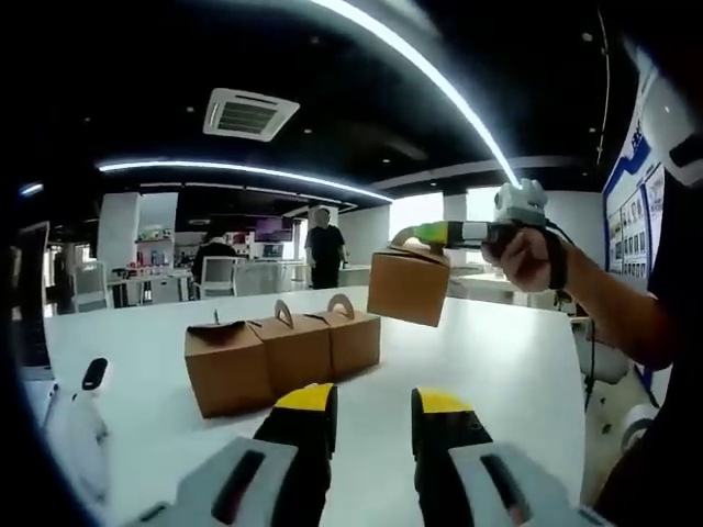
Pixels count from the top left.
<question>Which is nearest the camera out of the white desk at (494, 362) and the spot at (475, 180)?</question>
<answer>white desk at (494, 362)</answer>
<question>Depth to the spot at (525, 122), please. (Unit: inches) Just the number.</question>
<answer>71.0</answer>
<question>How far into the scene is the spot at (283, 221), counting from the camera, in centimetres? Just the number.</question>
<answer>310.1</answer>
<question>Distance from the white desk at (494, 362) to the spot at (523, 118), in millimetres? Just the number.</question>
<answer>2955</answer>
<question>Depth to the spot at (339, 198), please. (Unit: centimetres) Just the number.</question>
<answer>537.6</answer>
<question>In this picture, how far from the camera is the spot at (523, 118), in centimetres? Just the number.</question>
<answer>173.8</answer>
